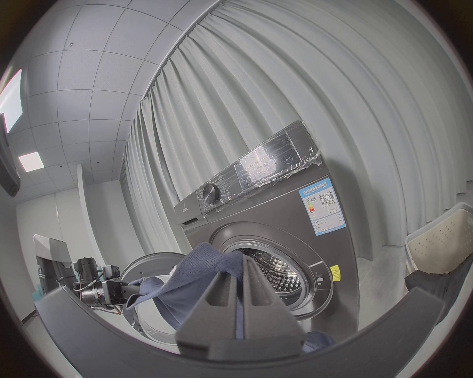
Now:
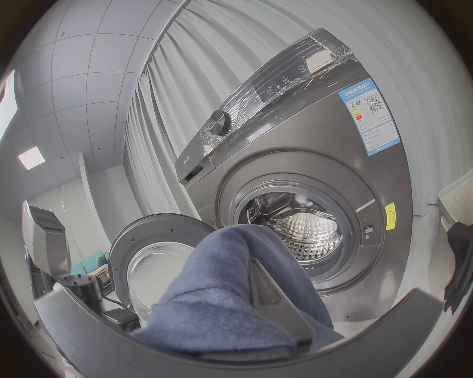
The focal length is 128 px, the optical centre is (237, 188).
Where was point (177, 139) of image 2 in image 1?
[176, 172]
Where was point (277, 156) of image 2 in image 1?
[252, 226]
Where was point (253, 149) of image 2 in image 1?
[235, 219]
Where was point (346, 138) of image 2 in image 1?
[300, 223]
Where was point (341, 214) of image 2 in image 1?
[297, 268]
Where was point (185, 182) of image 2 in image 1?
[184, 226]
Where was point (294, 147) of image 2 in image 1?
[263, 223]
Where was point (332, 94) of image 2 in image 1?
[293, 191]
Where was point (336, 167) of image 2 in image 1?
[292, 239]
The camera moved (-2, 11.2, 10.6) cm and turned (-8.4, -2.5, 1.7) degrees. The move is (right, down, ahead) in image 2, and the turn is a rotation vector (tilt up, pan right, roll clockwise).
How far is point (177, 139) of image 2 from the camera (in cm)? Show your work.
Match in image 1: (176, 172)
Lens distortion: too large to triangulate
Depth by eye ≈ 116.7 cm
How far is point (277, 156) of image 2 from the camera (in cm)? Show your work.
Match in image 1: (252, 226)
Lens distortion: small
Without the rotation = (252, 226) rotated by (8.4, 2.5, -1.7) degrees = (258, 206)
Parallax in y = 206 - 156 = 50 px
Pixels from centre = 206 - 188 = 18 px
Depth = (focal length × move down - pixels from centre × move ahead) / parallax = (128 × 11.2 - 18 × 10.6) / 50 = (1433.6 - 190.8) / 50 = 1242.8 / 50 = 24.9 cm
